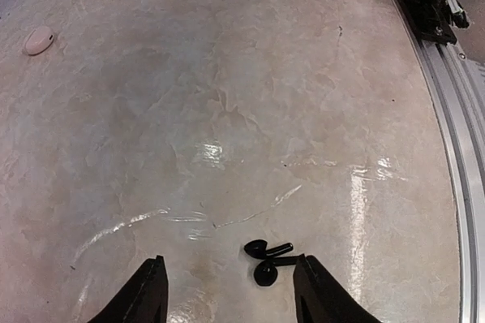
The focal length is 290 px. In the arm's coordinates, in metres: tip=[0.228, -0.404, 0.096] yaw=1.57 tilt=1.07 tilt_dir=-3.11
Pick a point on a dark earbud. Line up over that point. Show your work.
Dark earbud: pixel (255, 249)
Where the gripper would land: (238, 286)
Error right in the image: about 0.011 m
Error up in the image: about 0.025 m
Image right, in the arm's axes = (cos(yaw), sin(yaw)) = (cos(1.57), sin(1.57)) = (0.001, 1.000)
Image up, in the arm's axes = (-sin(yaw), cos(yaw)) = (-1.000, 0.001)
Move = error right * image right + error up * image up = 0.011 * (0.001, 1.000) + 0.025 * (-1.000, 0.001) = (-0.025, 0.011) m
Goal = tip + move = (0.228, -0.404) + (-0.025, 0.011) = (0.203, -0.393) m
Length of the move = sqrt((-0.025)^2 + 0.011^2) = 0.027 m
Already lined up (within 0.02 m)? 0.027 >= 0.02, so no
